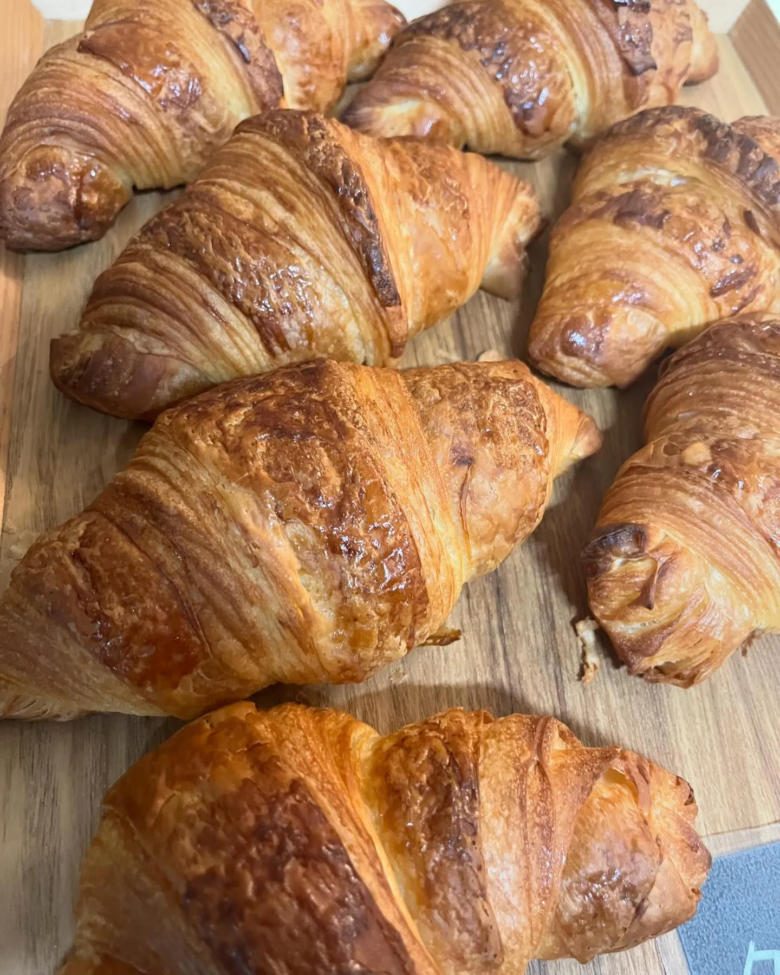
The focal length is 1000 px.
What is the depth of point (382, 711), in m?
0.29
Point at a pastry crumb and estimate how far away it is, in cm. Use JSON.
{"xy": [588, 648], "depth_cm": 30.1}
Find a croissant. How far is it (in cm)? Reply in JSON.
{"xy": [297, 263], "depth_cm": 28.7}
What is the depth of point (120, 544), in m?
0.25
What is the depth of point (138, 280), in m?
0.29
